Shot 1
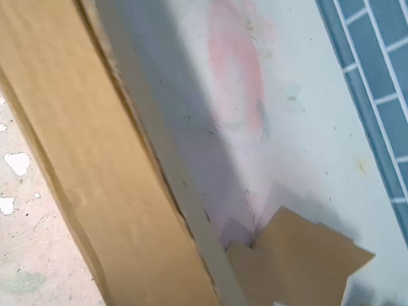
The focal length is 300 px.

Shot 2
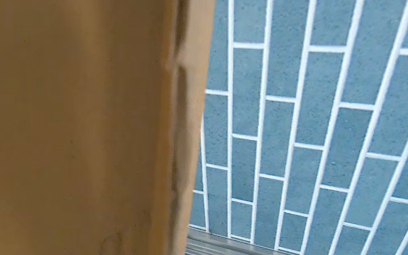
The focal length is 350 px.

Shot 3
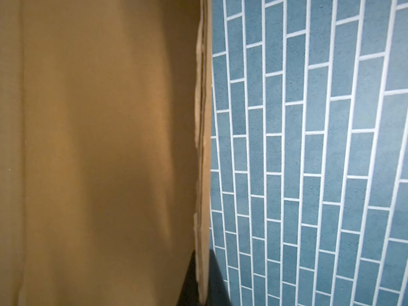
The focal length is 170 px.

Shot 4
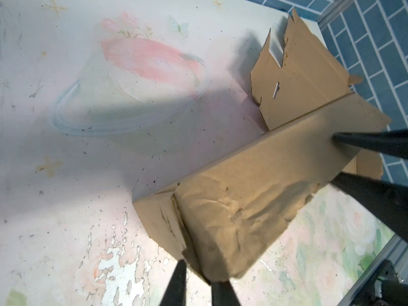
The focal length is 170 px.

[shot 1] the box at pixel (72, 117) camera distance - 13.0 cm
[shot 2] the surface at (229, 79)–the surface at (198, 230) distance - 31.1 cm
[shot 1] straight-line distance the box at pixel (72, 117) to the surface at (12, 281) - 19.1 cm
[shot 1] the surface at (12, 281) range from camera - 24.2 cm
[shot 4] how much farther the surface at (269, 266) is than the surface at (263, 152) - 16.7 cm
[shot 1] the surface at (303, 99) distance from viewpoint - 44.4 cm
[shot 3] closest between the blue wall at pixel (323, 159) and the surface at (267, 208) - the blue wall at pixel (323, 159)
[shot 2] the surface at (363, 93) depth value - 44.0 cm
